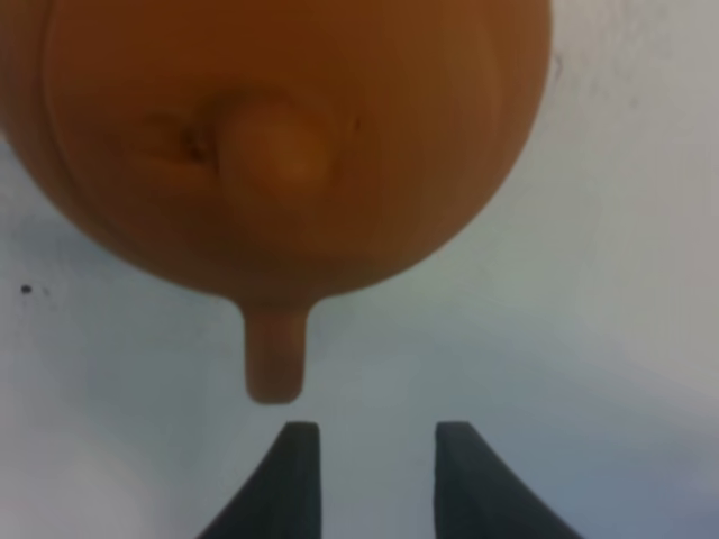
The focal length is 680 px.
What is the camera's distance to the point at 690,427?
26.6 centimetres

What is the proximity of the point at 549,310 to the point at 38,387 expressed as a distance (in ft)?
0.540

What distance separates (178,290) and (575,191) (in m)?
0.119

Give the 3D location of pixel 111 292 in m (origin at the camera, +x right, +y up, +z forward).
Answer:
(-0.073, -0.005, 0.198)

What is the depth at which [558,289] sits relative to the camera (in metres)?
0.219

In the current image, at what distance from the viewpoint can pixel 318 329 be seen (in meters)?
0.216

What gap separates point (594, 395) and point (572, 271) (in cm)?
6.0

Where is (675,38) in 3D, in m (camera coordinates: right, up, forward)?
(0.079, 0.060, 0.175)

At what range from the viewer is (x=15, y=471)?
235 millimetres

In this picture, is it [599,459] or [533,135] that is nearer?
[533,135]

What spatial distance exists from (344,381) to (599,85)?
0.121 meters

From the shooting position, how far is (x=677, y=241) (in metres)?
0.213

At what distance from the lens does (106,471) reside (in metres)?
0.241

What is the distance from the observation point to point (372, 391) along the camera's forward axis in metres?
0.235

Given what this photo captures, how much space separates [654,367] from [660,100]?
0.103 m

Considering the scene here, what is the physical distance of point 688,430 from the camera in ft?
0.876

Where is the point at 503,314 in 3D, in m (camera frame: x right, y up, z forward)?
(0.045, -0.013, 0.222)

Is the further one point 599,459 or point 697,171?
point 599,459

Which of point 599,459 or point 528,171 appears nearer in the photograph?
point 528,171

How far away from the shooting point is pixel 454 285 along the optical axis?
213 millimetres
